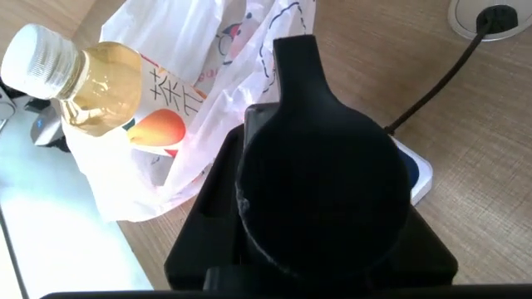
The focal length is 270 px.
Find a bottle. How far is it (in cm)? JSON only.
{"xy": [117, 92], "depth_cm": 17.9}
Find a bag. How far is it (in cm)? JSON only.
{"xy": [208, 37], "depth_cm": 32.0}
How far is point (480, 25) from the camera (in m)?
0.203
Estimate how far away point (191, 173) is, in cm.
23.2
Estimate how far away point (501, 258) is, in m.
0.166
